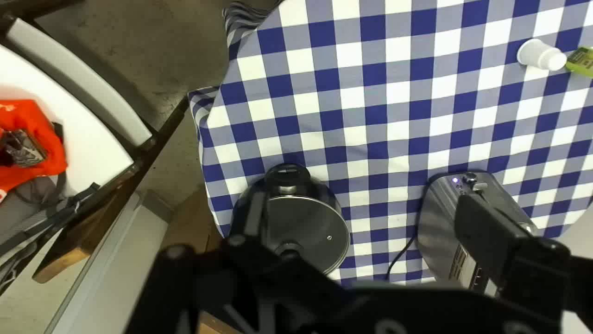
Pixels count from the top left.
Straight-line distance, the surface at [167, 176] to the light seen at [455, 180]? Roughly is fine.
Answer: 151 cm
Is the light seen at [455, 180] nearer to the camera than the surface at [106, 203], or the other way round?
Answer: The light seen at [455, 180]
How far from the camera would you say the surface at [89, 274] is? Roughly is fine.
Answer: 136 cm
